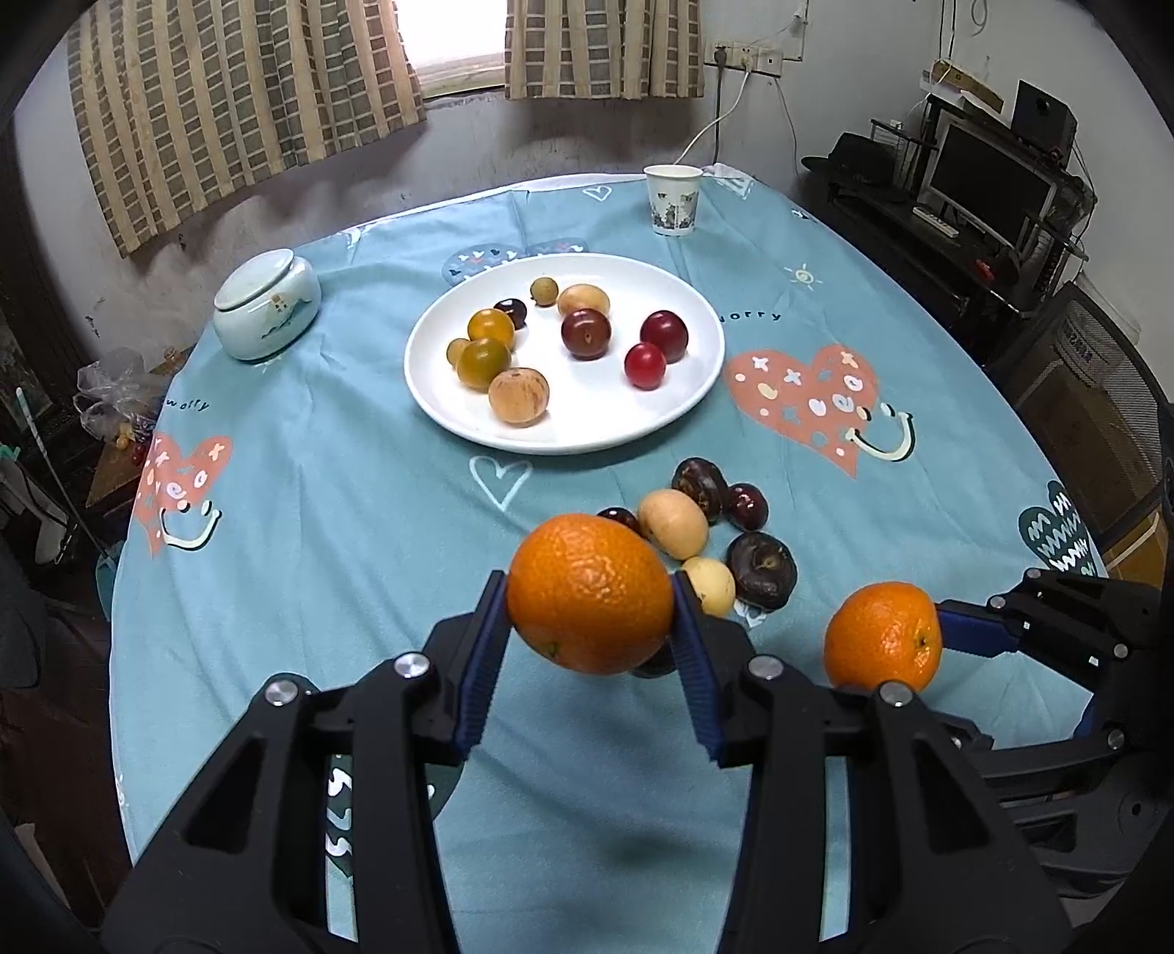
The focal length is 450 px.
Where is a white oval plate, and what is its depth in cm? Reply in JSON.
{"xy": [593, 412], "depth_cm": 32.6}
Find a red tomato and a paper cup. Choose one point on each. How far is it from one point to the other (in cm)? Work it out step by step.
Red tomato: pixel (646, 362), depth ≈ 31.8 cm
Paper cup: pixel (674, 187), depth ≈ 44.6 cm
Gap in the image plane ≈ 25.7 cm
Depth gap = 44.6 − 31.8 = 12.8 cm
Total distance = √(gap in the image plane² + depth gap²) = √(25.7² + 12.8²) = 28.7 cm
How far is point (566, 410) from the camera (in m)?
0.328
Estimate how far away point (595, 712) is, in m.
0.212
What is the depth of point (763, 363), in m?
0.361
